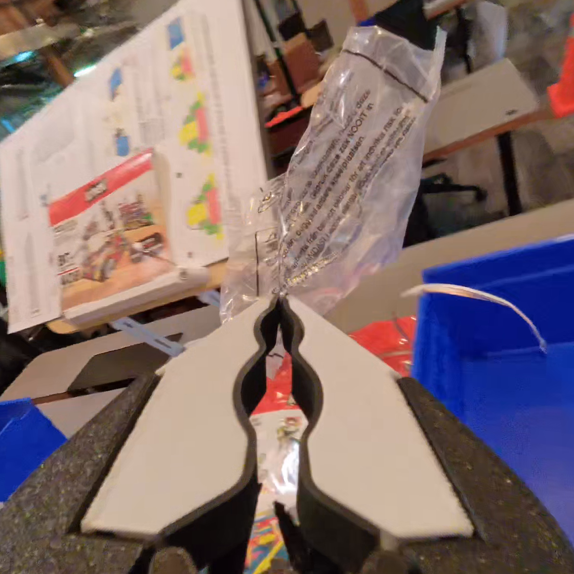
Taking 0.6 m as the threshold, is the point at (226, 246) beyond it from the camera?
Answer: nope
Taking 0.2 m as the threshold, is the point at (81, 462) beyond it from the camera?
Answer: nope
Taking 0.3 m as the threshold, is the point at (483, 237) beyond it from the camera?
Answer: yep
